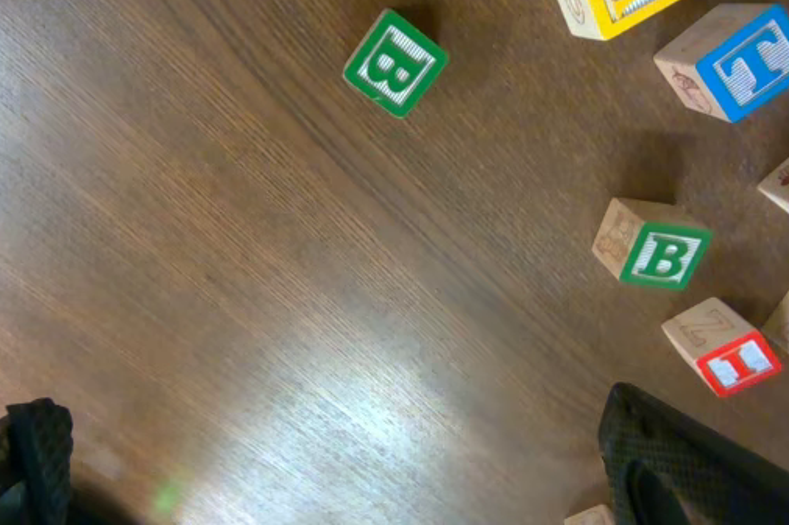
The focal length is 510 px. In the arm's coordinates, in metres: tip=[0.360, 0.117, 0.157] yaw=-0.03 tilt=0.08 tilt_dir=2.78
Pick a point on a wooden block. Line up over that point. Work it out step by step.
Wooden block: at (736, 58)
Going straight down, the gripper lands at: (346, 174)
Offset right in the picture ≈ 0.140 m
Offset up in the picture ≈ 0.058 m
Picture right, in the arm's axes = (cos(yaw), sin(yaw)) = (cos(-0.03), sin(-0.03)) = (1.000, -0.030)
Picture up, in the arm's axes = (-sin(yaw), cos(yaw)) = (0.030, 1.000)
Move = offset right * picture right + offset up * picture up = 0.140 * (1.000, -0.030) + 0.058 * (0.030, 1.000) = (0.142, 0.054) m
New position = tip + move = (0.360, 0.117) + (0.142, 0.054) = (0.502, 0.171) m
Distance to move = sqrt(0.142^2 + 0.054^2) = 0.152 m
Lined up before moving (within 0.02 m)? 0.152 >= 0.02, so no
